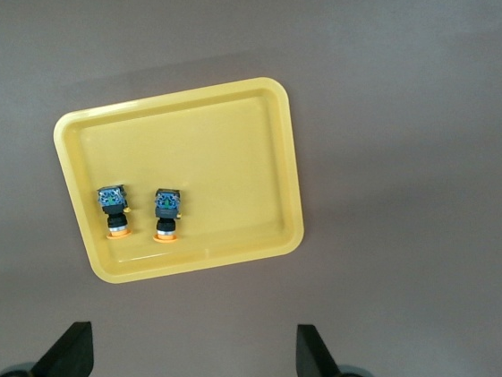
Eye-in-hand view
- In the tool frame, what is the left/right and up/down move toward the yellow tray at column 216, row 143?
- right 6 millimetres / up 110 millimetres
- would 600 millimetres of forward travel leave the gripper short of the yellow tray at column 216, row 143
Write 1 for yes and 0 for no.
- 0
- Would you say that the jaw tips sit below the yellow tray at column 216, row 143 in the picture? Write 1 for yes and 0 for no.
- 1
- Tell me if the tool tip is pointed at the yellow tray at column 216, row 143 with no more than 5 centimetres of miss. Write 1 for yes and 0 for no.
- 0
